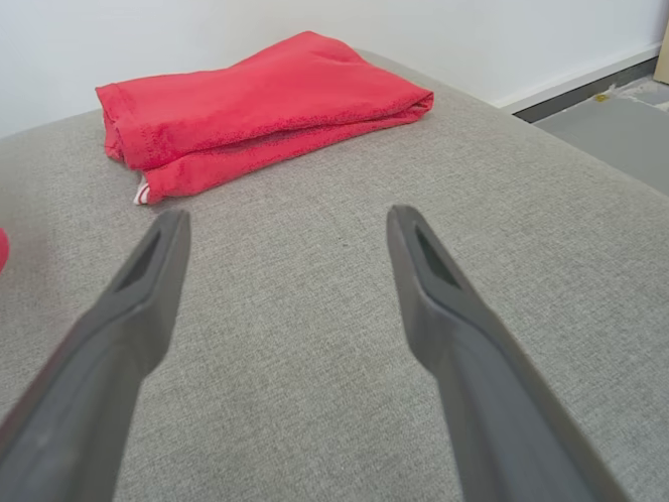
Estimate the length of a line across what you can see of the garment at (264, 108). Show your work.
True span: about 21.6 cm
Edges: (106, 151), (395, 74)
Span in the image = sqrt((395 - 106)^2 + (151 - 74)^2) = 299 px
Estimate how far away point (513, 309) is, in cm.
21.3
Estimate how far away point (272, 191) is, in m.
0.292
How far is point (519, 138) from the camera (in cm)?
31.8
